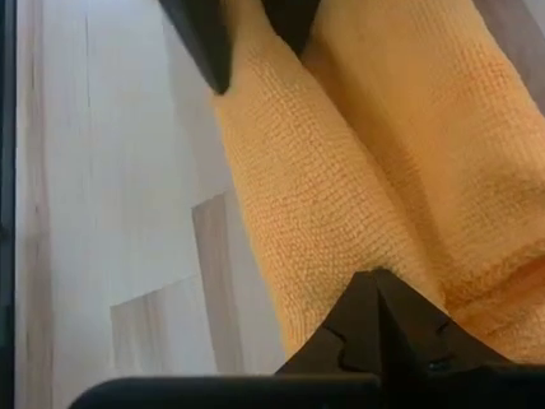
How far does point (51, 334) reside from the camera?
0.566 feet

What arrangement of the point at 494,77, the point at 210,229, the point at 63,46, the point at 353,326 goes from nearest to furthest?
1. the point at 353,326
2. the point at 494,77
3. the point at 210,229
4. the point at 63,46

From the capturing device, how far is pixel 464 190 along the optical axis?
10.3 cm

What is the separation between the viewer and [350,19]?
136mm

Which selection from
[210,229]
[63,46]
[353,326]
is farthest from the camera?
[63,46]

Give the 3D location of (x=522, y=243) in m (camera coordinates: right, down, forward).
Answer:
(0.059, 0.009, 0.090)

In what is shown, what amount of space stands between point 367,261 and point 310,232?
1.8 cm

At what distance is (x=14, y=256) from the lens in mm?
196

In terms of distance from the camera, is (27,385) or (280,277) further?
(27,385)

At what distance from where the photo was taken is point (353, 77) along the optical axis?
0.135m

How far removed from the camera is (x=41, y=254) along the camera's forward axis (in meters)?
0.188

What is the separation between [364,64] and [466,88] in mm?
37

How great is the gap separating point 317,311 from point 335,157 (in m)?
0.042

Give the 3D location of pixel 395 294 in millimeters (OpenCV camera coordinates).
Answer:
(26, 19, 85)

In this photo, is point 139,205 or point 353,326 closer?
point 353,326

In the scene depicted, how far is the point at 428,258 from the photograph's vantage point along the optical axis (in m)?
0.106

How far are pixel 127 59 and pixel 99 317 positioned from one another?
0.371 ft

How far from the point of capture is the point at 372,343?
65mm

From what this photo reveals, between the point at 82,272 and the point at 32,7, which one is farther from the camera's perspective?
the point at 32,7

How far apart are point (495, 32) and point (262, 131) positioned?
0.262 feet

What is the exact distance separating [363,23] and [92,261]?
0.135m

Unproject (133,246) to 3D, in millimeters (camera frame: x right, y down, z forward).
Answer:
(-52, 16, 165)

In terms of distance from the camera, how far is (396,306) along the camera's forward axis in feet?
0.259
